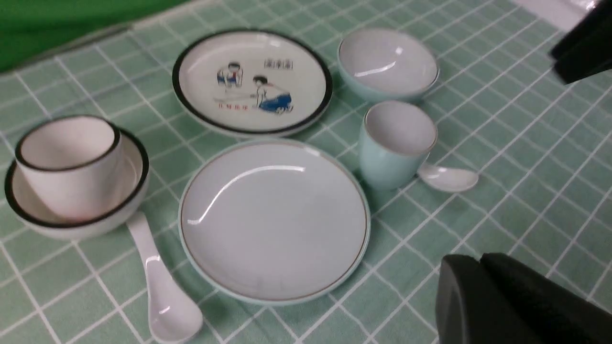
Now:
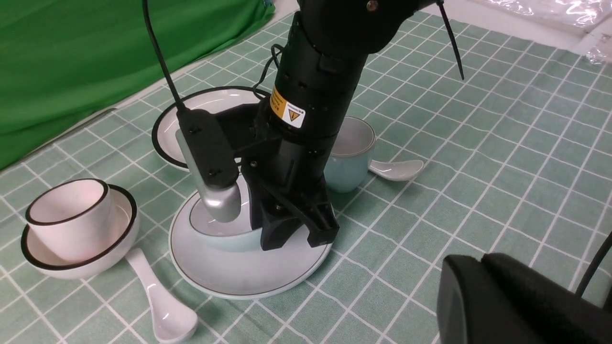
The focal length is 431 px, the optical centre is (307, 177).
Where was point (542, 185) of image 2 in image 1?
[596, 228]
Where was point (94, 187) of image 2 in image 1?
[103, 130]
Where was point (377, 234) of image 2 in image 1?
[412, 250]
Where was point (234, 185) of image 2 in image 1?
moved
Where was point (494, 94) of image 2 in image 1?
[556, 108]
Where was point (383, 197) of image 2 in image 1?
[423, 206]
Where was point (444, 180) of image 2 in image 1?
[493, 200]
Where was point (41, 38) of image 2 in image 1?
out of view
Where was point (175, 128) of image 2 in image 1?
[201, 70]
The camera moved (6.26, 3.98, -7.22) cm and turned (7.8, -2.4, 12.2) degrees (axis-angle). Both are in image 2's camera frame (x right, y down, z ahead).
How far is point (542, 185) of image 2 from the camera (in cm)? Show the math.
Same point in image 1: (596, 228)
Lens distortion: small
Corrected for the turn = (596, 228) rotated by (-7.8, 2.4, -12.2) degrees = (639, 223)
Disparity in x = 639 - 542 = 97 px
Pixels from centre = 639 - 307 = 332 px
Depth = (focal length * move right - pixels from centre * move ahead) / disparity = (431 * 6.26 - 332 * (-7.22)) / 97 = (2698.06 - (-2397.04)) / 97 = 5095.1 / 97 = 52.5 cm
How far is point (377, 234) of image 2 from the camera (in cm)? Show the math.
Same point in image 1: (412, 250)
Lens distortion: small
Corrected for the turn = (412, 250) rotated by (-7.8, 2.4, -12.2) degrees = (455, 286)
Disparity in x = 455 - 377 = 78 px
Pixels from centre = 455 - 307 = 148 px
Depth = (focal length * move right - pixels from centre * move ahead) / disparity = (431 * 6.26 - 148 * (-7.22)) / 78 = (2698.06 - (-1068.56)) / 78 = 3766.62 / 78 = 48.3 cm
